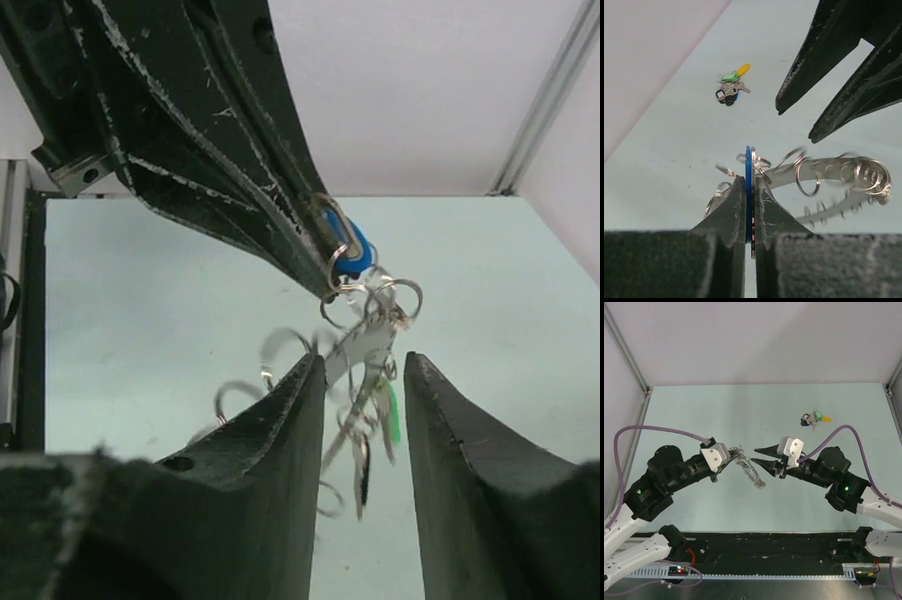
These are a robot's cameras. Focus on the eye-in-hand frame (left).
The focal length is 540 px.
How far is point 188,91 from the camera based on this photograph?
14.2 centimetres

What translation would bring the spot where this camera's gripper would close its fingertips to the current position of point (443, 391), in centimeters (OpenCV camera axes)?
(1.1, 0.1, -4.0)

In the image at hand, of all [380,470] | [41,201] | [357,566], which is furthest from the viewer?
[41,201]

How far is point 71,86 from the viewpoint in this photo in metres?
0.163

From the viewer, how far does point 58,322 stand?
0.540 m

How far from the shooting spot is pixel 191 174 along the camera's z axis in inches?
6.83

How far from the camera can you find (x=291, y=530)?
8.2 centimetres

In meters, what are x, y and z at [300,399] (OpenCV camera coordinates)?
(0.000, 0.019, 0.106)

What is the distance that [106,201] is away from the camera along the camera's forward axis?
67.1cm

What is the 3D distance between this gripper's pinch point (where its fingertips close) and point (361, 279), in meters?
0.035

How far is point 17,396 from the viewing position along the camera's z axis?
0.482 metres

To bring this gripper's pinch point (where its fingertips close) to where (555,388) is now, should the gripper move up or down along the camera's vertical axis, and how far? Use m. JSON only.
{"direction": "down", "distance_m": 0.084}

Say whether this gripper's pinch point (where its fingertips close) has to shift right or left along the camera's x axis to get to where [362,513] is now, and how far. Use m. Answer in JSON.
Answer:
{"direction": "right", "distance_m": 0.036}

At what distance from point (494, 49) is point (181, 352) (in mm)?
595

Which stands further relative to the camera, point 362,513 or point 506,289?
point 506,289

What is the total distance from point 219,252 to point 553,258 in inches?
19.06

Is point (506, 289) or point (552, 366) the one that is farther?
point (506, 289)

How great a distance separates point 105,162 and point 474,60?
697 mm

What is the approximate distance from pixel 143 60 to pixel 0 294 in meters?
0.343

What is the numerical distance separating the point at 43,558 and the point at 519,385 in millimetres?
609

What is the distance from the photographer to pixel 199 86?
0.469ft

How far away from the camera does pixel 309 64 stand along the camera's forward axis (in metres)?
0.690

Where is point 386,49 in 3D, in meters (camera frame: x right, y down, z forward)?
(0.116, -0.331, 0.699)

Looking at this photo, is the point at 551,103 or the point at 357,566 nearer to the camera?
the point at 357,566

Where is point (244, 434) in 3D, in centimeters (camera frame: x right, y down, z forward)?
(-0.9, 2.2, 9.0)

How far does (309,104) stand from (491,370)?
425mm

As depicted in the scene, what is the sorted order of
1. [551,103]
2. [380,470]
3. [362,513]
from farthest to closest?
1. [551,103]
2. [380,470]
3. [362,513]
